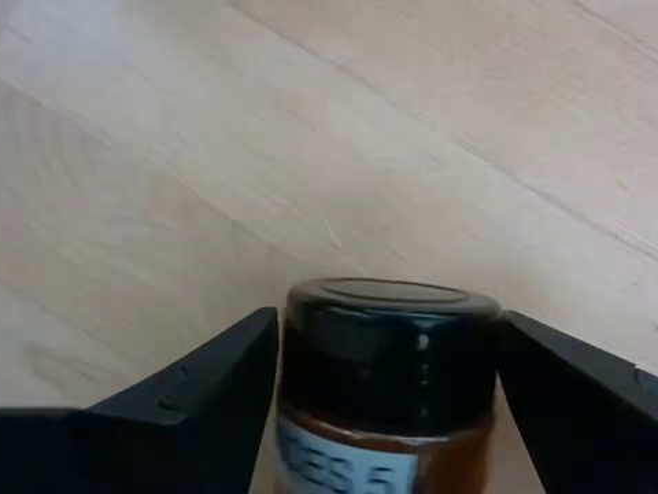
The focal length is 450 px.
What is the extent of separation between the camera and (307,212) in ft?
0.403

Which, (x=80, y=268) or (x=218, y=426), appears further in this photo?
(x=80, y=268)

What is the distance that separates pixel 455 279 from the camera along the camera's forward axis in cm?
12.3

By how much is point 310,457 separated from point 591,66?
121 mm

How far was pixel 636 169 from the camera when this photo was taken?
120 millimetres

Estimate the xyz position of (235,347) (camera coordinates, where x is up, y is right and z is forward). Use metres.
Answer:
(-0.018, -0.017, 0.080)

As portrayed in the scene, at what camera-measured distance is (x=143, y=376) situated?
0.418 feet

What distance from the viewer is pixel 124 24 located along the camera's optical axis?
12.2 cm

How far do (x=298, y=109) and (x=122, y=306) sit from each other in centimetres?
7.4

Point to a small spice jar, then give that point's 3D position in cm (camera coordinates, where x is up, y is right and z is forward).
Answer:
[388, 398], at (-2.8, 1.1, 8.2)

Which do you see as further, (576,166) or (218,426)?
(576,166)

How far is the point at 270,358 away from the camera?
93mm

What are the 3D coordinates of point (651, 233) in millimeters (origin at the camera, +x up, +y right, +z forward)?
(4, 90, 121)

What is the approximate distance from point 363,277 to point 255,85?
6.0 cm

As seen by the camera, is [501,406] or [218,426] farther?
[501,406]

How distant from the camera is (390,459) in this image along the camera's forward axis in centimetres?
8.1

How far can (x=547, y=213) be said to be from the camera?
0.399ft
